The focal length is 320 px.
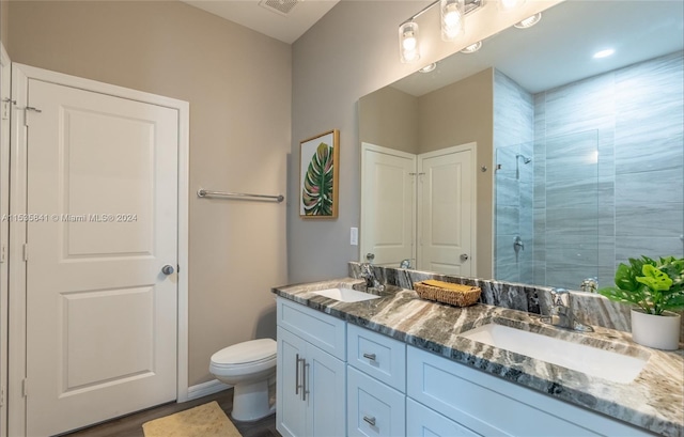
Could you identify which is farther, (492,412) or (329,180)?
(329,180)

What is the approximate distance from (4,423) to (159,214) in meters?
1.31

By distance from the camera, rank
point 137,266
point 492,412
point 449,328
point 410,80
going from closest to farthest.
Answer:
1. point 492,412
2. point 449,328
3. point 410,80
4. point 137,266

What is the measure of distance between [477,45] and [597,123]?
0.64m

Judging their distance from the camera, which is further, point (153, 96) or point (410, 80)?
point (153, 96)

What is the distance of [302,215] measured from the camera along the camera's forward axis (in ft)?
8.33

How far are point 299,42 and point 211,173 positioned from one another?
1.34 meters

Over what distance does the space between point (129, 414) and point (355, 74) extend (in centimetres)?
266

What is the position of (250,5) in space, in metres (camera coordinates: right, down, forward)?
(-0.65, -1.52, 2.27)

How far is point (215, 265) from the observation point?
237 centimetres

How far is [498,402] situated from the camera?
2.64 ft

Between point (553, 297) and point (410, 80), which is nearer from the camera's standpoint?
point (553, 297)

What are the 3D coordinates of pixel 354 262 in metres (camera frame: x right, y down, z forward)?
(0.08, 0.29, 2.09)

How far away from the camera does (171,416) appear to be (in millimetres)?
2031

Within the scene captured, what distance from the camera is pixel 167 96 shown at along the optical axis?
2.18 meters

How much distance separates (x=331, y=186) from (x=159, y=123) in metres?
1.24

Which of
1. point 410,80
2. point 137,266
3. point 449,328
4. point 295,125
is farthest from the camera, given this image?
point 295,125

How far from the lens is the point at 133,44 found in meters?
2.07

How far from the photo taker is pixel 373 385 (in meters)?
1.16

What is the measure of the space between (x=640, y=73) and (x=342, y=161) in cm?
152

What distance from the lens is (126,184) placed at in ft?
6.69

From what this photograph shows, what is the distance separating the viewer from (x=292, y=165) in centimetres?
273

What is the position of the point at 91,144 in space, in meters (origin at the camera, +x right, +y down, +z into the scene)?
(-1.52, -0.45, 1.93)
